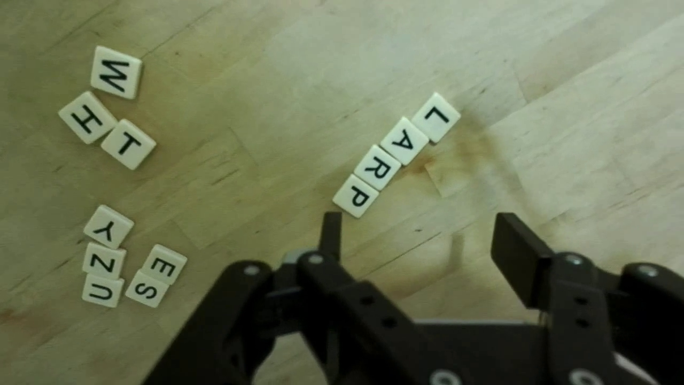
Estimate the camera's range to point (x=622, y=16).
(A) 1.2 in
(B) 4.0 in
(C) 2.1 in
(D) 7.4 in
(D)
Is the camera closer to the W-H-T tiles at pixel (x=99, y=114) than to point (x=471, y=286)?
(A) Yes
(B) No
(A)
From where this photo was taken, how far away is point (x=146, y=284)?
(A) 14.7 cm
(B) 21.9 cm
(B)
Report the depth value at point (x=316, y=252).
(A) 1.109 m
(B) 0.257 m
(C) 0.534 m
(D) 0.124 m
(D)
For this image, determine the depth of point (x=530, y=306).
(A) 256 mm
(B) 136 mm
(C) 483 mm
(B)
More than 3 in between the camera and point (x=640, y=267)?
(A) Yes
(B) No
(A)
